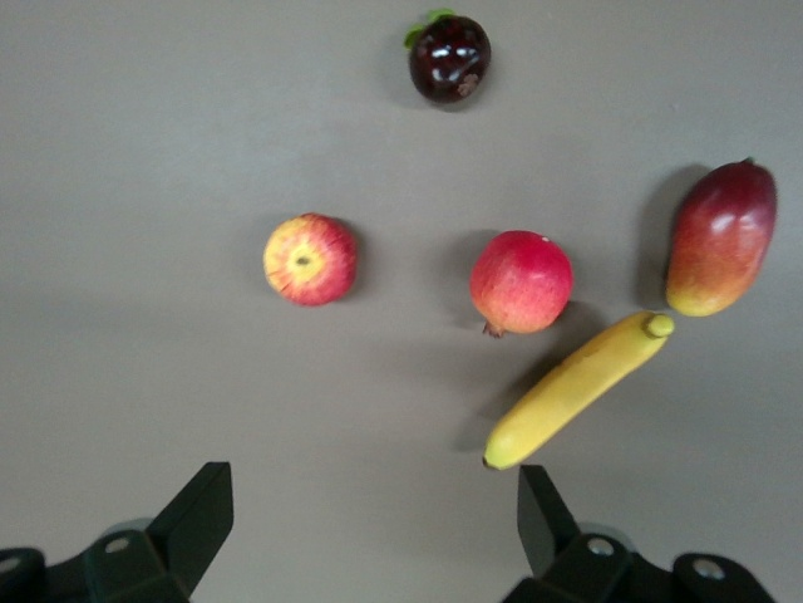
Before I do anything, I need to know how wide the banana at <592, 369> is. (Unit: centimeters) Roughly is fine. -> Around 4 centimeters, I'd say.
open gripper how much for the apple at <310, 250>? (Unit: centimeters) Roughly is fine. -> Around 7 centimeters, I'd say.
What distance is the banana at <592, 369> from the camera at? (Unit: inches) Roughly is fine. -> Depth: 16 inches.
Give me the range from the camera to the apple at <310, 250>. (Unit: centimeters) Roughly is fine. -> Somewhere near 36 centimeters.
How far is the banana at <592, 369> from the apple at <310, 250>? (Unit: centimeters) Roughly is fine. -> About 24 centimeters, straight-line.
